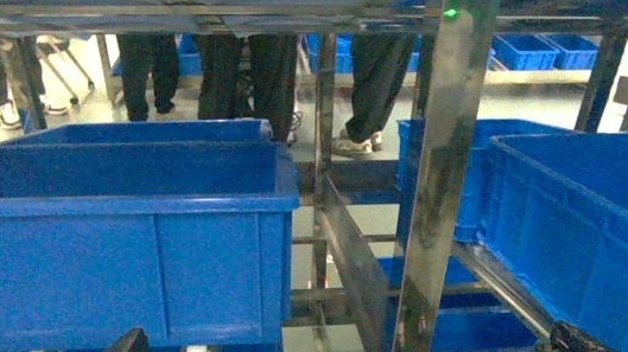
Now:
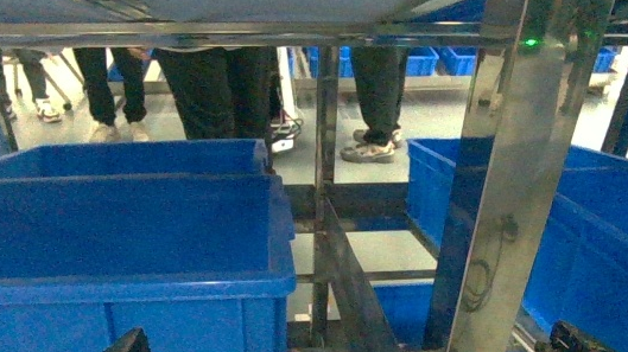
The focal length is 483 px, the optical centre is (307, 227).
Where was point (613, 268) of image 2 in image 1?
[553, 204]
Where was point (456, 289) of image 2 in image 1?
[413, 188]
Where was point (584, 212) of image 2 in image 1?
[534, 163]
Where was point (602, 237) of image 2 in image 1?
[545, 181]
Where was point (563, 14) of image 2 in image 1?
out of view
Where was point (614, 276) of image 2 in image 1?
[554, 211]
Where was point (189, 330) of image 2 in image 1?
[216, 238]
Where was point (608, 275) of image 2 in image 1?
[550, 211]
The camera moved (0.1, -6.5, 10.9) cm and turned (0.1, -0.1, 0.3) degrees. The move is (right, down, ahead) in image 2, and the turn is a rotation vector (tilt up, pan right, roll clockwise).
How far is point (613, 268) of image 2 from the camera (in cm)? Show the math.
Match in image 1: (553, 204)
Lens distortion: small
With the camera's turn undone = (553, 204) rotated by (-0.1, 0.1, -0.3) degrees = (554, 204)
Disparity in y = 204 - 268 = -64 px
Pixels from centre = 204 - 227 = -23 px
Depth = (focal length * move down - pixels from centre * move ahead) / disparity = (483 * (-6.5) - (-23) * 10.9) / (-64) = (-3139.5 - (-250.7)) / (-64) = -2888.8 / (-64) = 45.1 cm
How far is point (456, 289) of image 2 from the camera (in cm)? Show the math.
Match in image 1: (413, 188)
Lens distortion: small
With the camera's turn undone = (413, 188) rotated by (-0.1, 0.1, -0.3) degrees = (414, 188)
Disparity in y = 188 - 289 = -101 px
Pixels from centre = 188 - 227 = -39 px
Depth = (focal length * move down - pixels from centre * move ahead) / disparity = (483 * (-6.5) - (-39) * 10.9) / (-101) = (-3139.5 - (-425.1)) / (-101) = -2714.4 / (-101) = 26.9 cm
